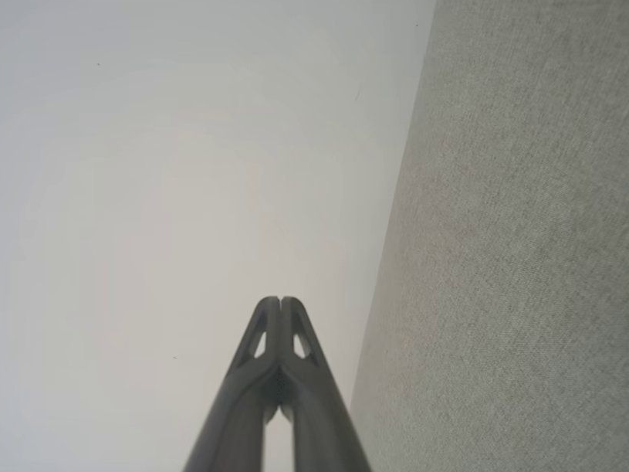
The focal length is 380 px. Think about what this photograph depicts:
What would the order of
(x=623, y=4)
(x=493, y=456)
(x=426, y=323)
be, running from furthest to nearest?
1. (x=426, y=323)
2. (x=493, y=456)
3. (x=623, y=4)

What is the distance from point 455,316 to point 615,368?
0.374ft

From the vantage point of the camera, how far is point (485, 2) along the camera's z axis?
0.783 ft

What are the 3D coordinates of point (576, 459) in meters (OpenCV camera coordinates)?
(0.110, 0.094, 0.165)

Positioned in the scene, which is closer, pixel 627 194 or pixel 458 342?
pixel 627 194

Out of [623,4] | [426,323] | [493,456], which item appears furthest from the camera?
[426,323]

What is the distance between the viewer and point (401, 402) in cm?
35.6

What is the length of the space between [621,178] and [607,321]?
5.4cm

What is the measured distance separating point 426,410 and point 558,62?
0.25 metres

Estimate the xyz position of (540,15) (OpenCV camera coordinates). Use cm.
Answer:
(10.6, -10.4, 18.7)

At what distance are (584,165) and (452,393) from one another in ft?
0.56

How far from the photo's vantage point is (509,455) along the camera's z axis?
20.7 cm

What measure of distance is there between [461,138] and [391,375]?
239 millimetres

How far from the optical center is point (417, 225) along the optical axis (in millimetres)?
335

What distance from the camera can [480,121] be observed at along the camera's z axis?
0.784ft

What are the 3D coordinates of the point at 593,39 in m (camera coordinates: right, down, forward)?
(0.109, -0.077, 0.158)

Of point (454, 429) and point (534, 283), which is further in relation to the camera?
point (454, 429)

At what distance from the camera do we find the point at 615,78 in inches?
5.84

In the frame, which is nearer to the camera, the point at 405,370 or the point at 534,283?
the point at 534,283

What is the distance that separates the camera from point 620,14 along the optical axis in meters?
0.14

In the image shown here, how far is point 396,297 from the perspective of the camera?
0.38 meters

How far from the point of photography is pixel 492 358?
223mm
